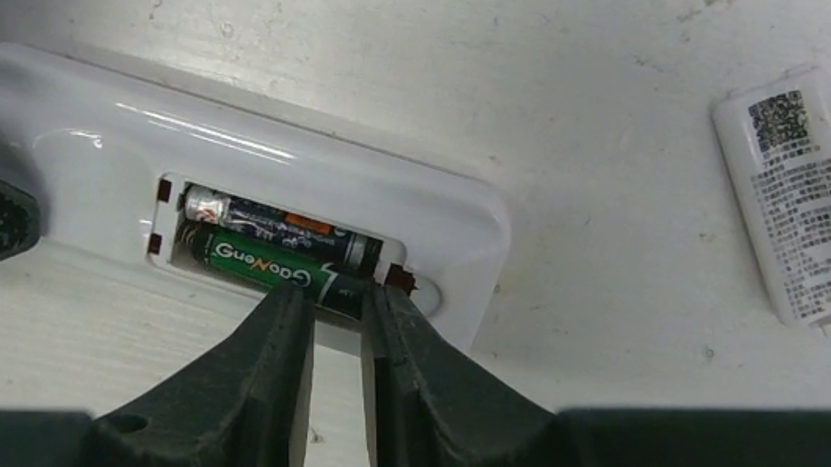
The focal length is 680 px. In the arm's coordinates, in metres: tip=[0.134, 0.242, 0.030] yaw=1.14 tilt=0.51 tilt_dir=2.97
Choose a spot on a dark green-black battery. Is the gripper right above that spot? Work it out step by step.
Dark green-black battery: pixel (228, 251)
Going straight down, the gripper lands at: (339, 282)
Error right in the image ≈ -0.026 m
Error up in the image ≈ 0.006 m
Image right, in the arm's axes = (cos(yaw), sin(yaw)) = (cos(1.14), sin(1.14)) = (0.418, 0.909)
Image up, in the arm's axes = (-sin(yaw), cos(yaw)) = (-0.909, 0.418)
Move = error right × image right + error up × image up = -0.026 × (0.418, 0.909) + 0.006 × (-0.909, 0.418) = (-0.016, -0.021) m
Goal = tip + move = (0.134, 0.242) + (-0.016, -0.021) = (0.118, 0.221) m
Length of the move = √((-0.016)² + (-0.021)²) = 0.026 m
Lined up (within 0.02 m)? 0.026 ≥ 0.02, so no
